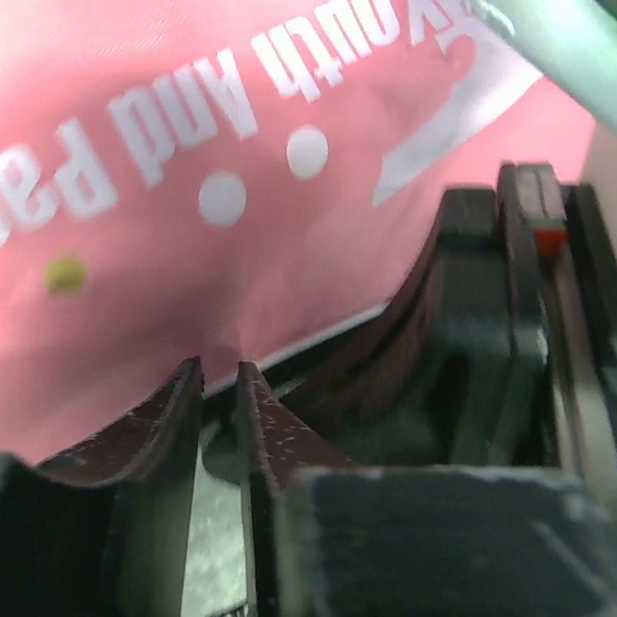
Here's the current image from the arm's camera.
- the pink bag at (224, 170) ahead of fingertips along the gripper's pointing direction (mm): 44
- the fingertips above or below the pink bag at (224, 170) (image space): below
